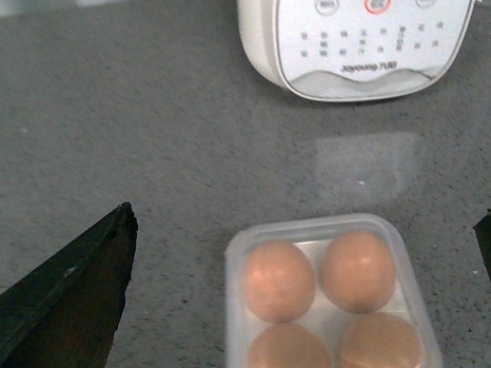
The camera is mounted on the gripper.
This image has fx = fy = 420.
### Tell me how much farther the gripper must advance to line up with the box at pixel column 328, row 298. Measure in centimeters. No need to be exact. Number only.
7

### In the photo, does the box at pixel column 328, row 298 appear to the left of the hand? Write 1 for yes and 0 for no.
0

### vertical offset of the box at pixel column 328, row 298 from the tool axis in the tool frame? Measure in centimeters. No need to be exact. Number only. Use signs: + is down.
12

